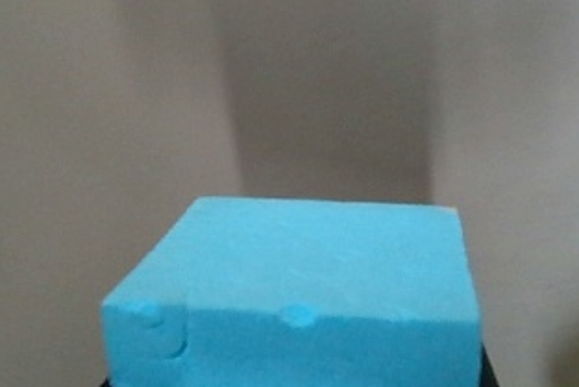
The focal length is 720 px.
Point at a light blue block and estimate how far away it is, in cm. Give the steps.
Position in the image: (293, 341)
Edge pixels: (110, 372), (478, 372)
Size in the image = 478 - 110 = 368 px
Physical size: about 6.0 cm
Distance from the camera = focal length * physical size / size in the image = 720 * 6.0 / 368 = 11.7 cm
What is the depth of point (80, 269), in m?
0.265
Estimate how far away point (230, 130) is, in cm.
24.3
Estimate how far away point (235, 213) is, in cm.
16.0
